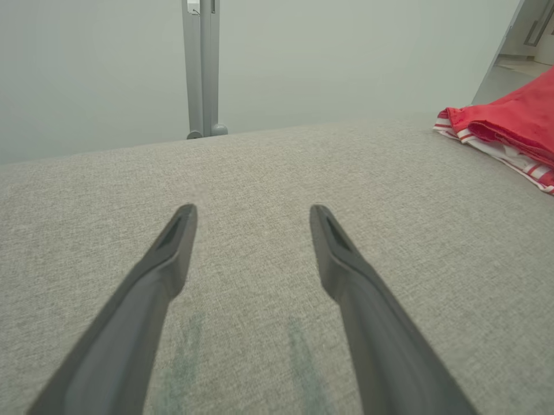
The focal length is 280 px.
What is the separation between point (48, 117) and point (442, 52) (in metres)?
0.971

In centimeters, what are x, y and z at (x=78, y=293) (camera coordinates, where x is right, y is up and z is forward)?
(-9.6, -4.2, 12.6)

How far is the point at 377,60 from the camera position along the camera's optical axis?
0.724 metres

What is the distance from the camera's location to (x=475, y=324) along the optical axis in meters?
0.155

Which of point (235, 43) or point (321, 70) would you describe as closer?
point (235, 43)

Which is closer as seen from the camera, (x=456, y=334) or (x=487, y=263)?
(x=456, y=334)

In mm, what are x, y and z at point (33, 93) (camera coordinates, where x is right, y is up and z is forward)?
(-393, 186, 398)

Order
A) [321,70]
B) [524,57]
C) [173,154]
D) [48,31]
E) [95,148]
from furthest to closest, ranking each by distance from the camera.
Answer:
[524,57]
[321,70]
[95,148]
[48,31]
[173,154]

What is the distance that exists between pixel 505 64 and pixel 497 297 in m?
4.609

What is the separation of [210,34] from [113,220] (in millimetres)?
474

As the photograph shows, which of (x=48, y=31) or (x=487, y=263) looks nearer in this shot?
(x=487, y=263)

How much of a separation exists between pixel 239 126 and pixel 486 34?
0.784 meters

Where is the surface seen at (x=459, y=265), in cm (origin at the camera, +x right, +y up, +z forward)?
(11.3, -3.6, 18.7)

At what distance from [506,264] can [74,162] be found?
0.336m

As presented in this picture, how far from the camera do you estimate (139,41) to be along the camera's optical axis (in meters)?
0.443

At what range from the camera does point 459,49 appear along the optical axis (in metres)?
0.826

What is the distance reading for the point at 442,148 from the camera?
0.343 m

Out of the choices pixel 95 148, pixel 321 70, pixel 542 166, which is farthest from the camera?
pixel 321 70

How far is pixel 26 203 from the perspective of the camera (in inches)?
6.65

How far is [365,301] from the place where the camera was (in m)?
0.076

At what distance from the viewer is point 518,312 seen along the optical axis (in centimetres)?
16.7

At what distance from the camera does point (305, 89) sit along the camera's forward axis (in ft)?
2.226

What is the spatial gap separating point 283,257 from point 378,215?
87mm
